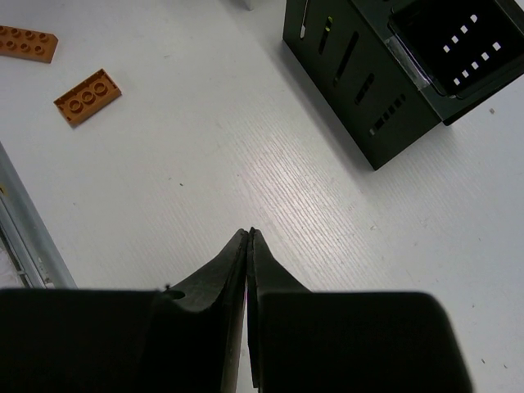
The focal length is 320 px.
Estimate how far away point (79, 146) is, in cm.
34.4
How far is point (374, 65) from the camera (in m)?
0.250
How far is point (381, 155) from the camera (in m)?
0.317
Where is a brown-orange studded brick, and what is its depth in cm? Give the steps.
Pixel: (83, 101)
Opposite edges: (63, 114), (112, 81)
Size in pixels = √((112 - 63)² + (114 - 81)²) = 59 px
True size ≈ 6.3 cm
Depth = focal length × true size / size in pixels = 320 × 6.3 / 59 = 34.2 cm
